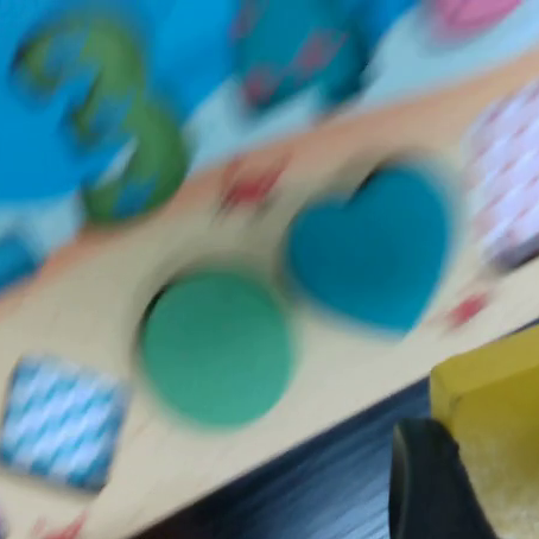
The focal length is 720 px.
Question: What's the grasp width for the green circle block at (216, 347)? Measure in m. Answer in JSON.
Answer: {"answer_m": 0.032}

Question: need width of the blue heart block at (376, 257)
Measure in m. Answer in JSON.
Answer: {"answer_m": 0.032}

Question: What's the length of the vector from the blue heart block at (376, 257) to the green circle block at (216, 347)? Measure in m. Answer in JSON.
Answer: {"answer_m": 0.040}

